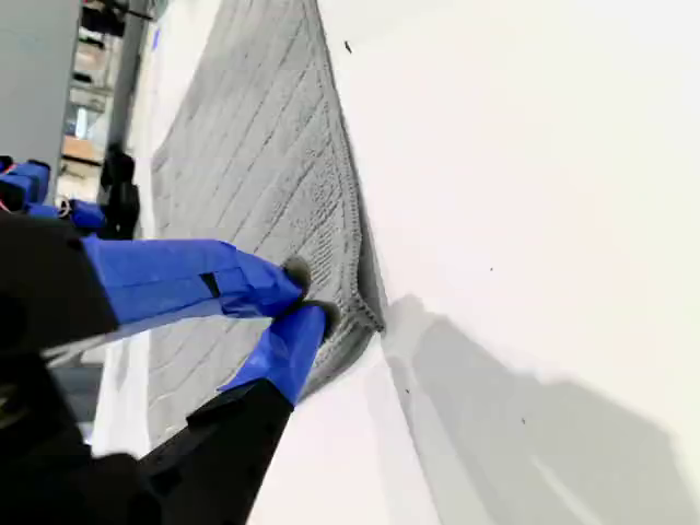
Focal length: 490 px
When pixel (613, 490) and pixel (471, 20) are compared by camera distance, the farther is pixel (471, 20).
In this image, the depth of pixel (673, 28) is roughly 94 mm.
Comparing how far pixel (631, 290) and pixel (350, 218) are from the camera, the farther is pixel (350, 218).
